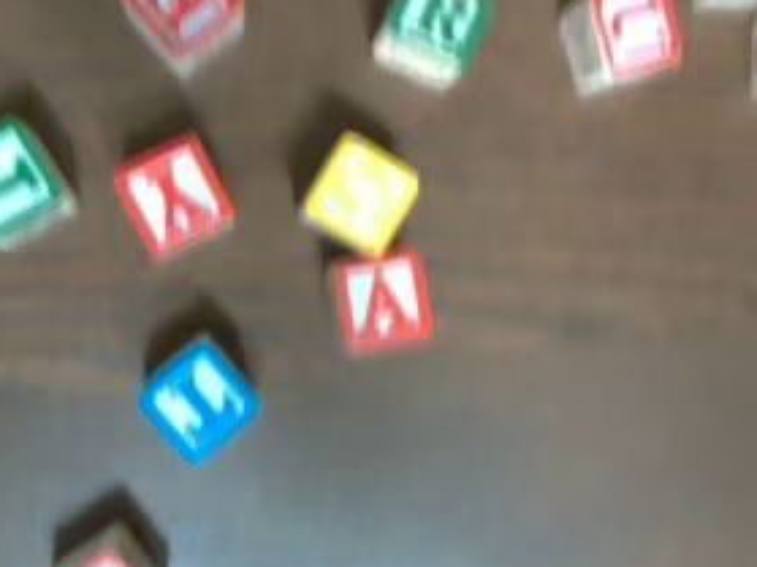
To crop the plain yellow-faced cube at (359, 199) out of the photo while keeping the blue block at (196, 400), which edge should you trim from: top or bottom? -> top
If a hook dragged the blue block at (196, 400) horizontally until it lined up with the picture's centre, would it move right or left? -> right
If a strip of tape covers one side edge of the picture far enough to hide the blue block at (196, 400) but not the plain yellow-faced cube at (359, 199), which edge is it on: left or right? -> left
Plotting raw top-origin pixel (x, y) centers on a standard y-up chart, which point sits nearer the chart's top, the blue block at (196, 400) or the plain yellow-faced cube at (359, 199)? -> the blue block
